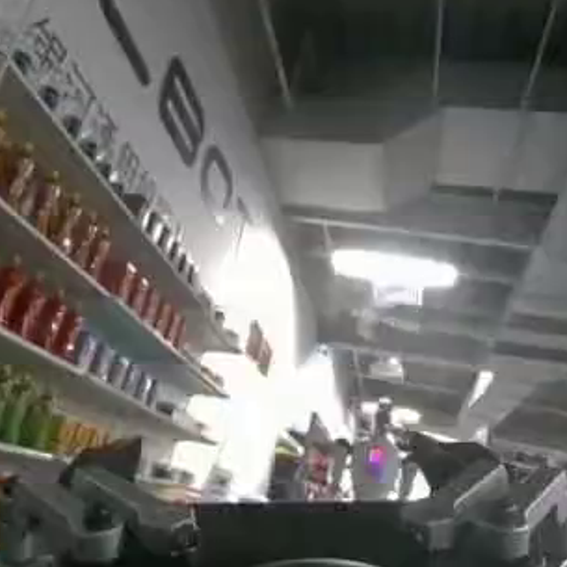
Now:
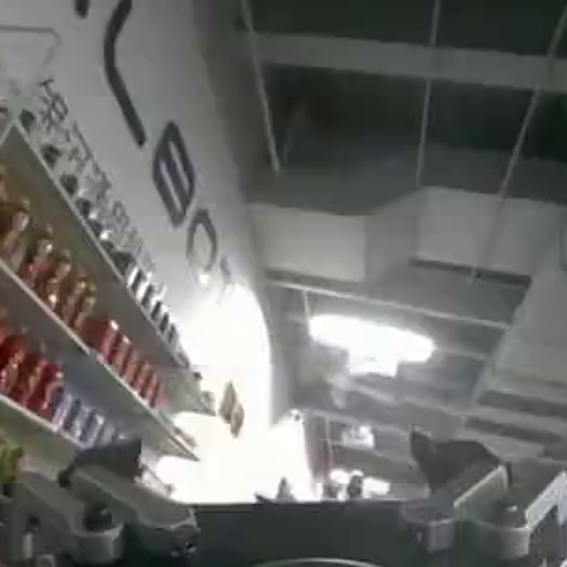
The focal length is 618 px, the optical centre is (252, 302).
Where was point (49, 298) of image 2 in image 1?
[63, 243]
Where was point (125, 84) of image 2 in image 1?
[123, 19]
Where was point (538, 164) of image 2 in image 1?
[561, 73]
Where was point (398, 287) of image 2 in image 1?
[420, 214]
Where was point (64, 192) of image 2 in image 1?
[67, 134]
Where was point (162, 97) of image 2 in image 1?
[163, 31]
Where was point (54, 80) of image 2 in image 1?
[50, 20]
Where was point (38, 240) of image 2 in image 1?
[45, 186]
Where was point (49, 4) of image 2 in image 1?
out of view
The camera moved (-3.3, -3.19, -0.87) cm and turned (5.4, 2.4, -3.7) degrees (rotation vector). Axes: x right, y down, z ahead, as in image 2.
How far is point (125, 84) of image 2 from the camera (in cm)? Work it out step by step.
In image 1: (123, 19)
Lens distortion: small
Corrected for the turn = (123, 19) rotated by (-5.4, -2.4, 3.7) degrees = (117, 76)
Parallax in x = 117 − 125 = -8 px, too small to triangulate
Depth by eye ≈ 280.4 cm
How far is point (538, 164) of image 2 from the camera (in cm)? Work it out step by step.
In image 1: (561, 73)
Lens distortion: small
Corrected for the turn = (561, 73) rotated by (-5.4, -2.4, 3.7) degrees = (533, 159)
Parallax in x = 533 − 538 = -5 px, too small to triangulate
Depth by eye ≈ 431.7 cm
